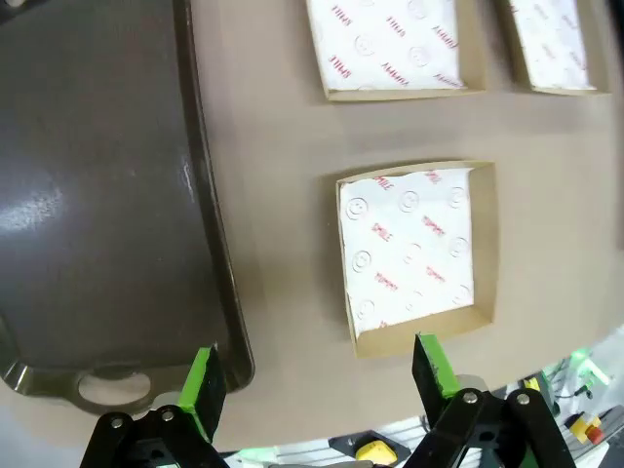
### Say which is more distant from the camera: point <260, 65> or point <269, 286>.
point <269, 286>

### Say which is more distant from the camera: point <173, 13> or point <452, 104>.
point <452, 104>

### What's the camera's distance to point <348, 181> in m?
0.258 metres

### How far is point <149, 196> from me, looking through this camera in m?
0.246 metres

### What distance is point <160, 289> from the camera at in m?
0.263 metres

### From point <269, 286>, how far is point <348, 181> in m?
0.102 metres

### how far apart point <173, 13> and point <160, 289>
Measure in m.
0.217 metres

